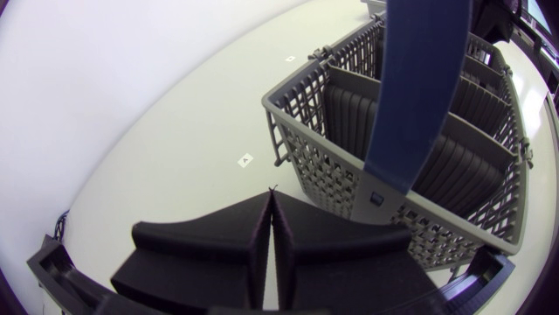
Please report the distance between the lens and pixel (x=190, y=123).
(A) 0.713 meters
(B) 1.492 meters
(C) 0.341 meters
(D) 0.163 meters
C
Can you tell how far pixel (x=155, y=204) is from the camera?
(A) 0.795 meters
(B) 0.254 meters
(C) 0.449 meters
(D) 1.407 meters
B
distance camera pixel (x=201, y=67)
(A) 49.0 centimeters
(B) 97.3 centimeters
A
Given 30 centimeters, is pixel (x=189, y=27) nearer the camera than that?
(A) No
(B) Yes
A
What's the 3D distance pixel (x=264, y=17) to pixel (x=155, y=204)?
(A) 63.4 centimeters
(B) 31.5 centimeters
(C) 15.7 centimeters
A
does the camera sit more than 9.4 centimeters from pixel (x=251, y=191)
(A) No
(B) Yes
B
